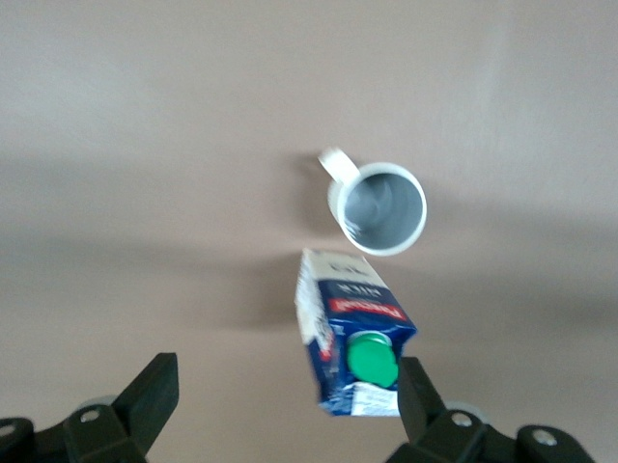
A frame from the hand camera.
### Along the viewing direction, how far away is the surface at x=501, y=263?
Approximately 47.4cm.

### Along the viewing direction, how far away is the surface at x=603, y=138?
Approximately 44.9cm.

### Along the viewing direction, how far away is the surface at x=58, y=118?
Approximately 39.1cm.

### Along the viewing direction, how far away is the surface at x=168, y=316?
Approximately 45.1cm.

